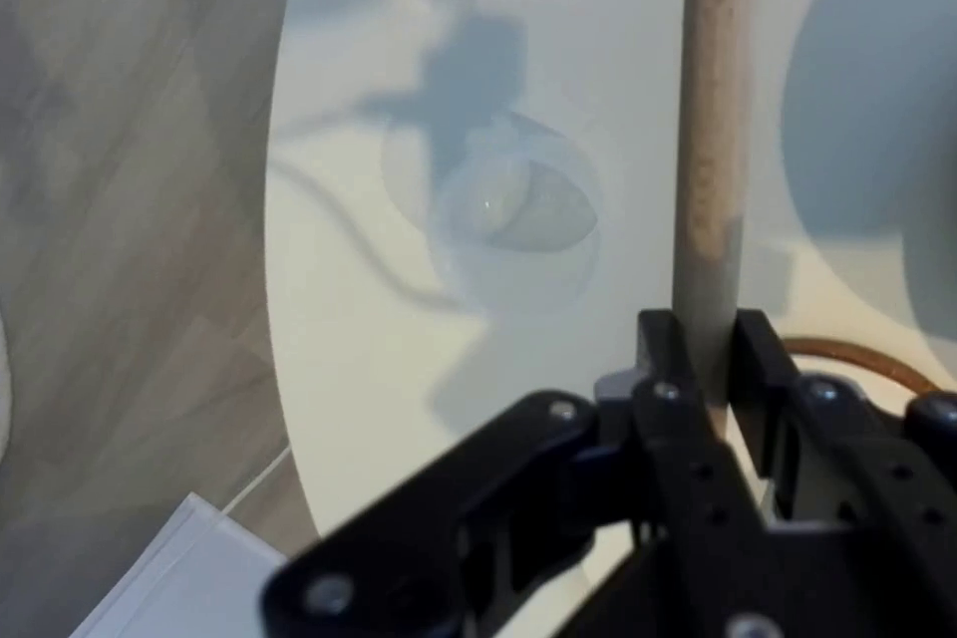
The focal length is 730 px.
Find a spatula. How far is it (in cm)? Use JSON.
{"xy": [713, 100], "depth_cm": 14.1}
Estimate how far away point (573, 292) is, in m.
0.35
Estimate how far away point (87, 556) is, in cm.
151.9
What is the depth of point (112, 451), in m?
1.41
